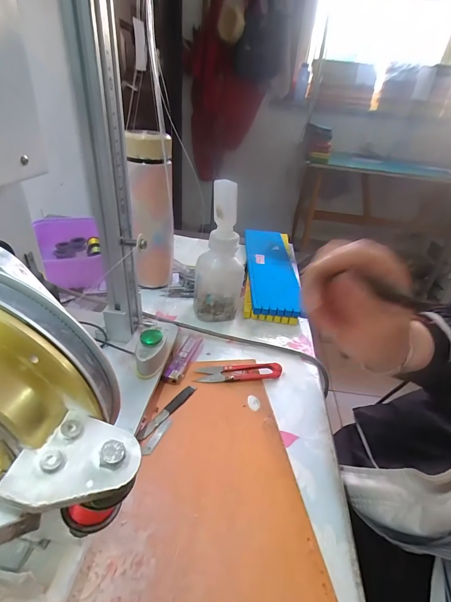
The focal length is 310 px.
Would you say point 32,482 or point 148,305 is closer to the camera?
point 32,482

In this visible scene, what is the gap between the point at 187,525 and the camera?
0.759 feet

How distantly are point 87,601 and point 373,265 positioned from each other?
0.283 metres

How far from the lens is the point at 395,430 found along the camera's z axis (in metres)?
0.416

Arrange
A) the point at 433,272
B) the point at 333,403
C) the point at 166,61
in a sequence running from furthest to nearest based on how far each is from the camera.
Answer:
the point at 433,272 → the point at 166,61 → the point at 333,403

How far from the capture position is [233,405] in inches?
12.84

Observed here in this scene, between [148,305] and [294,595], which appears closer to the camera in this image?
[294,595]

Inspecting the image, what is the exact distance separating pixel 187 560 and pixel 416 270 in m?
2.135

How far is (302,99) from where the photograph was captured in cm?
164.1

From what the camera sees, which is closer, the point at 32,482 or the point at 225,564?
the point at 32,482

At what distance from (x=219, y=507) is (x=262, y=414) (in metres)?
0.098

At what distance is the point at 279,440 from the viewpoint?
0.298m

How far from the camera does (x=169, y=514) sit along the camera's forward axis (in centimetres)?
23.6

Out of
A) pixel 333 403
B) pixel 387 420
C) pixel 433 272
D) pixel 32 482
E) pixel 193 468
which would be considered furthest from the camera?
pixel 433 272

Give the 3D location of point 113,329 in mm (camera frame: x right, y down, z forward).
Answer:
(-131, 33, 362)

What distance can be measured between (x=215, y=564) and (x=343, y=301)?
0.202 m

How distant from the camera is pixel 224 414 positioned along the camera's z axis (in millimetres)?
317

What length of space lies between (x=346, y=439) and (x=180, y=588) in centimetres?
31.9

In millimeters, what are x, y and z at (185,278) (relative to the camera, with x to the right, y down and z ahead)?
(-66, -37, 513)

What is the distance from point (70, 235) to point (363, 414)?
1.910 feet

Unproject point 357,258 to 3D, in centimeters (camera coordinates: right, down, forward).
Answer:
(8.9, -2.9, 20.8)

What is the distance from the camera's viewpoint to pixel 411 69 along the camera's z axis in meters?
1.684

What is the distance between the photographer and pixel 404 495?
27.5cm
